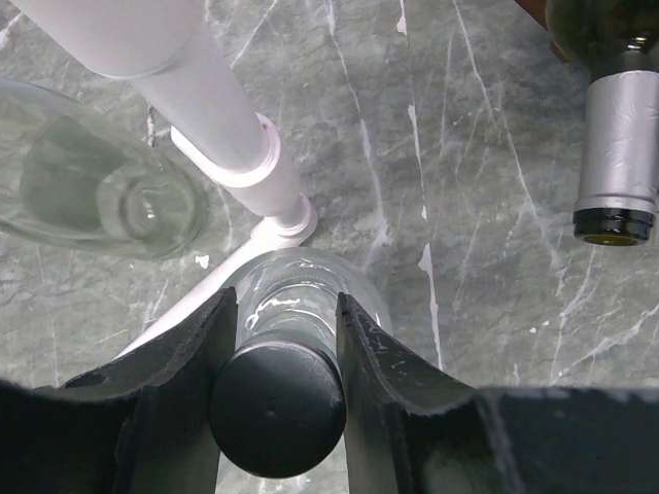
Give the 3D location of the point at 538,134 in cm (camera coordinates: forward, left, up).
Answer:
(34.9, -16.0, 8.6)

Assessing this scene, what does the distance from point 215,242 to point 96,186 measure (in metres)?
0.13

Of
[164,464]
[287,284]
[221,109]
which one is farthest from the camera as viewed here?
[287,284]

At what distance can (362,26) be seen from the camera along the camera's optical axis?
0.37m

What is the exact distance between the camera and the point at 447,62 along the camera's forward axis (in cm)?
36.1

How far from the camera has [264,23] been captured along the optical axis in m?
0.38

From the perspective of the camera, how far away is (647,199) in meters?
0.18

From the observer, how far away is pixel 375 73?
36.5 cm

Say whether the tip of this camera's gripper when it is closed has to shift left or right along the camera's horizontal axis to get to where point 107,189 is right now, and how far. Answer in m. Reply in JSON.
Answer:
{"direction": "left", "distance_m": 0.114}

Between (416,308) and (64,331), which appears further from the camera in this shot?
(64,331)

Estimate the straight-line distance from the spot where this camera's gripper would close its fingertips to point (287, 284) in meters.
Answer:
0.03

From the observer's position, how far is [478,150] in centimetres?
35.1

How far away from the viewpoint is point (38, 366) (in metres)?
0.36

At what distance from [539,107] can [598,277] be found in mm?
136

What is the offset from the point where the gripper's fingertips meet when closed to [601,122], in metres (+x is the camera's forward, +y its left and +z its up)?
(0.042, -0.127, 0.070)

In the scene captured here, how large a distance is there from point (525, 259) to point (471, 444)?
1.068 feet

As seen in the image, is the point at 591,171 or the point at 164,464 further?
the point at 591,171

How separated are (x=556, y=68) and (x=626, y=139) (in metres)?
0.20

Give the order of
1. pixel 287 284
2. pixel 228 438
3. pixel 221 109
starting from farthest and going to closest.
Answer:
pixel 287 284, pixel 221 109, pixel 228 438

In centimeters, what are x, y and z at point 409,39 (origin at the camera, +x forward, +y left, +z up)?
(36.6, -6.5, 16.9)

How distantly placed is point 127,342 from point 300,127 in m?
0.23

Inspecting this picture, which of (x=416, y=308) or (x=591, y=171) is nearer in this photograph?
(x=591, y=171)

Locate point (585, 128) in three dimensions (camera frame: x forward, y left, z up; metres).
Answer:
(0.197, -0.111, 0.051)

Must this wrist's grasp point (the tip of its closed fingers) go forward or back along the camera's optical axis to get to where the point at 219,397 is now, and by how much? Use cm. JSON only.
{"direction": "back", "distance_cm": 4.6}

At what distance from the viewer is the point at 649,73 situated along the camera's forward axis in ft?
0.61

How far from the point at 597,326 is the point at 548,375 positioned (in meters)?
0.05

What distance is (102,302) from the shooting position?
0.36 m
